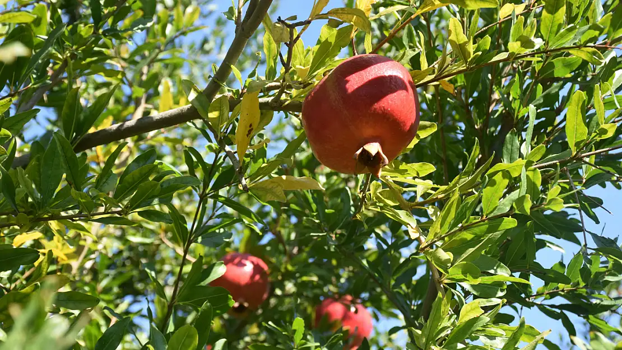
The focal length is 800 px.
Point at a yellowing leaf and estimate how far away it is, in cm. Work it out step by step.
Pixel: (282, 185)
Edge pixels: (251, 191), (319, 182)
Apparent size = sqrt((319 - 251)^2 + (191 - 182)^2) = 69 px
True size: about 5.3 cm
Depth = focal length * true size / apparent size = 800 * 5.3 / 69 = 61.4 cm
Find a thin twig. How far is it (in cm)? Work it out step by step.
Pixel: (508, 59)
Edge pixels: (417, 85), (607, 46)
Apparent size = sqrt((607 - 417)^2 + (85 - 46)^2) = 194 px
True size: about 14.7 cm
Depth = focal length * true size / apparent size = 800 * 14.7 / 194 = 60.6 cm
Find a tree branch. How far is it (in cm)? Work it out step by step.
Pixel: (157, 122)
Edge pixels: (15, 157), (299, 102)
Apparent size = sqrt((299 - 15)^2 + (157 - 102)^2) = 289 px
True size: about 24.0 cm
Depth = focal length * true size / apparent size = 800 * 24.0 / 289 = 66.4 cm
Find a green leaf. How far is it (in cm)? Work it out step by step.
Pixel: (50, 173)
Edge pixels: (45, 205), (55, 141)
Apparent size = sqrt((55 - 45)^2 + (205 - 141)^2) = 65 px
True size: about 4.6 cm
Depth = focal length * true size / apparent size = 800 * 4.6 / 65 = 56.6 cm
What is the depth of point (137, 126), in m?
0.662
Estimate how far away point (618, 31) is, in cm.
65.8
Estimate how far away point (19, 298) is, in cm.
55.8
